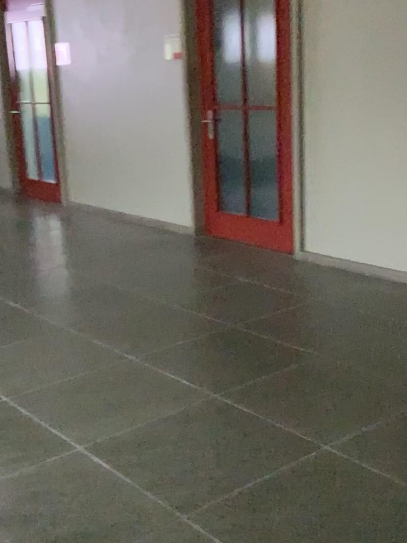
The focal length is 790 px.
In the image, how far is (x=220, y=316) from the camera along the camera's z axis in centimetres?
462

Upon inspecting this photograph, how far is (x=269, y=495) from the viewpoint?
271cm

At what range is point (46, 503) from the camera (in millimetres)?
2728

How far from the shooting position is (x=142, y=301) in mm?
4960

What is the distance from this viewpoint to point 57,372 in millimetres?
3923

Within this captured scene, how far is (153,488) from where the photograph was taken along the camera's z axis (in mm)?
2802

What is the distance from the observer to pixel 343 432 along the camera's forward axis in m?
3.14

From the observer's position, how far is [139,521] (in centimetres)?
260

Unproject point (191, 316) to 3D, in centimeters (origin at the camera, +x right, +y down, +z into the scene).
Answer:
(-7, 27, 465)

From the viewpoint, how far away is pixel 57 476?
291 centimetres
